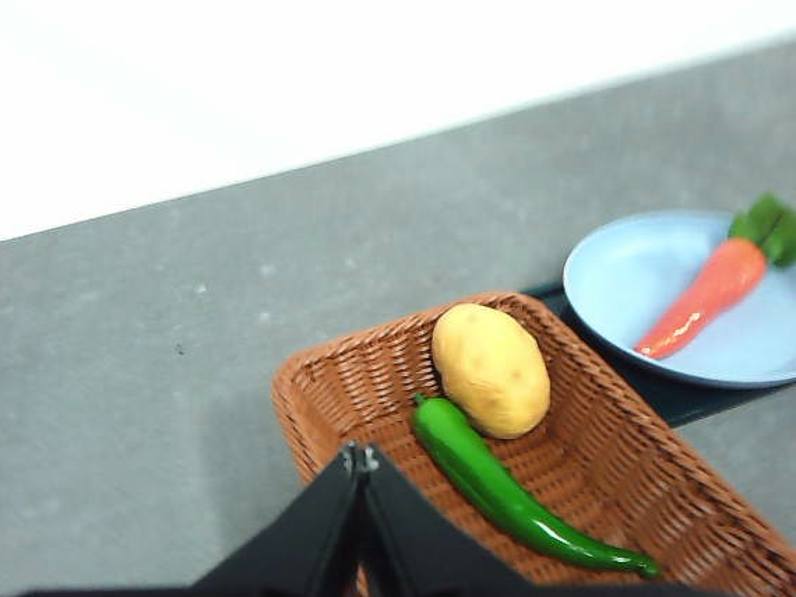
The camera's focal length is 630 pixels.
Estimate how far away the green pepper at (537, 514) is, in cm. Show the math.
Actual span ≈ 13.8 cm
Endpoints: (413, 417), (609, 570)
Apparent span = √((609 − 413)² + (570 − 417)²) = 249 px
Distance = focal length × actual span / apparent span = 630 × 13.8 / 249 = 34.9 cm
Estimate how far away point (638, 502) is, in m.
0.35
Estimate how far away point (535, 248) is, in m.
0.60
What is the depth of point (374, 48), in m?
0.72
